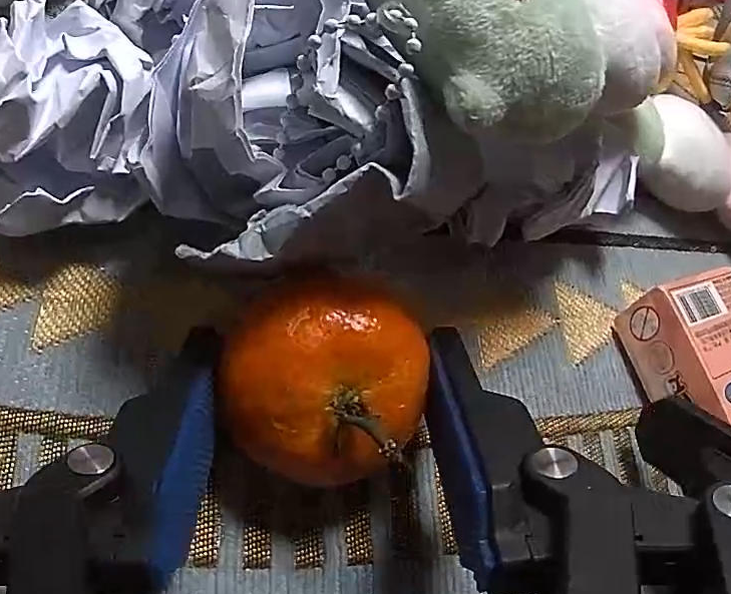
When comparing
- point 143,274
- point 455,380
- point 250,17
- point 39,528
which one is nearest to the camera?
point 39,528

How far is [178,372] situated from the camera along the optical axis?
0.348 feet

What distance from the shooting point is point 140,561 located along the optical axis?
0.221 feet

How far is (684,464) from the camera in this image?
130mm

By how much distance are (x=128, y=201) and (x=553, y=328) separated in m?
0.12

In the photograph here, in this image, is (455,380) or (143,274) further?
(143,274)

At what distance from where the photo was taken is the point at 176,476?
86 mm

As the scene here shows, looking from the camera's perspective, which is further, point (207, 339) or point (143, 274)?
point (143, 274)

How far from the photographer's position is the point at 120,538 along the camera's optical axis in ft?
0.23

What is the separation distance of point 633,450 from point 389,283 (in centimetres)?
8.2

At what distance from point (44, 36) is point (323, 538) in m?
0.12

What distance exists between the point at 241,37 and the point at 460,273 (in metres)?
0.10

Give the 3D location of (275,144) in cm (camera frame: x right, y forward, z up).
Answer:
(-1.4, 9.4, 2.4)

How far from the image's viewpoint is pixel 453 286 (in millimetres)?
164

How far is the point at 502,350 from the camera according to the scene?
15.8cm

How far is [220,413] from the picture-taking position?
0.12 meters

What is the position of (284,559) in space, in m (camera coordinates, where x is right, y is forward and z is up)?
(-0.015, 0.118, -0.054)

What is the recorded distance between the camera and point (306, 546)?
0.12 metres

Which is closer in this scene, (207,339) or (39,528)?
(39,528)

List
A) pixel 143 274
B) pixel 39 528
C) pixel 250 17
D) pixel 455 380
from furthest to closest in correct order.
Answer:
1. pixel 143 274
2. pixel 455 380
3. pixel 250 17
4. pixel 39 528

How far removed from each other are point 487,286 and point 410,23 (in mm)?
94

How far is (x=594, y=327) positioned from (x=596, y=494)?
103mm

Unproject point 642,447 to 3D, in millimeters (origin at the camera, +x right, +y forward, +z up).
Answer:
(71, 144, -41)
